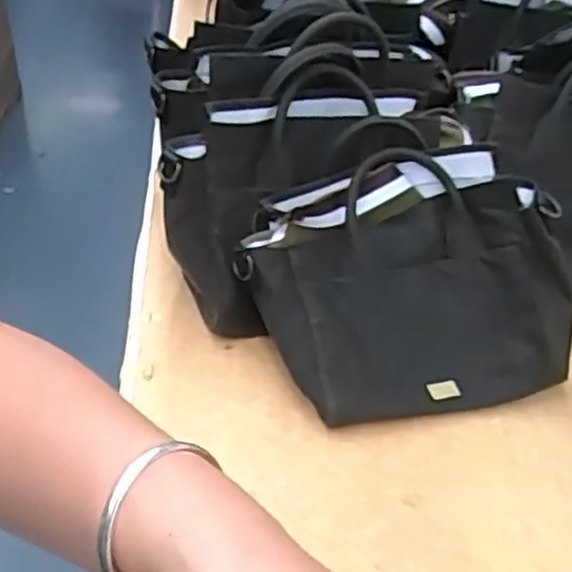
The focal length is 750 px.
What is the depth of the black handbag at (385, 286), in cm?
68.4
